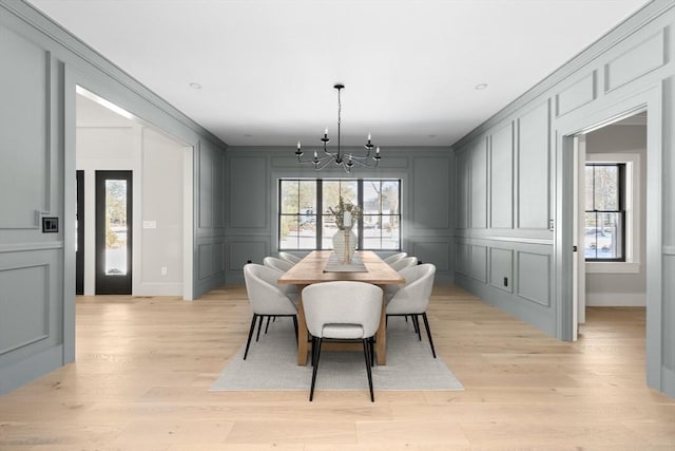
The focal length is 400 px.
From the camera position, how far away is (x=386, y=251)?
798 cm

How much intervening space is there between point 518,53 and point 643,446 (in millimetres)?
3155

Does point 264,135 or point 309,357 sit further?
point 264,135

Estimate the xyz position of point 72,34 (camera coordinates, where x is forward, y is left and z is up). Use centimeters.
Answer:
(333, 218, 157)

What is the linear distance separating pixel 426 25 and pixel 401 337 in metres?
2.83

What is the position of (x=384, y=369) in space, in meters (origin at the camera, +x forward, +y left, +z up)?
(3.17, -0.37, -1.12)

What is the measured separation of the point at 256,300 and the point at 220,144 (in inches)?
195

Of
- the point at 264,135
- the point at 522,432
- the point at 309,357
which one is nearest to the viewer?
the point at 522,432

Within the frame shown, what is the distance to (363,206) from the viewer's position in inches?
318

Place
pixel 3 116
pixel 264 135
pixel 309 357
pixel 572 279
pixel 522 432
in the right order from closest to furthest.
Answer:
1. pixel 522 432
2. pixel 3 116
3. pixel 309 357
4. pixel 572 279
5. pixel 264 135

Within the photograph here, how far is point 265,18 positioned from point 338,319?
7.54ft

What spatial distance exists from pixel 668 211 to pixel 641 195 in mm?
3482

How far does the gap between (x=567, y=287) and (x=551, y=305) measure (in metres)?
0.31

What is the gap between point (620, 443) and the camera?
2.10m

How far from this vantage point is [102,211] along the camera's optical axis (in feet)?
21.0

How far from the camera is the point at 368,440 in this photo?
2.12m

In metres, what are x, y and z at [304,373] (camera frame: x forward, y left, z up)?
(3.06, 0.25, -1.12)

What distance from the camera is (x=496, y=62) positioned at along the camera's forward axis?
3916mm

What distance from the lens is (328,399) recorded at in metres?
2.61

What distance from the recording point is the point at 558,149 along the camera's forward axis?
411cm

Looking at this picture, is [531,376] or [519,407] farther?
[531,376]

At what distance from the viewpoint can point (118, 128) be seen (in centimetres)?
643

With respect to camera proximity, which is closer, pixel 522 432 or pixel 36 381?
pixel 522 432
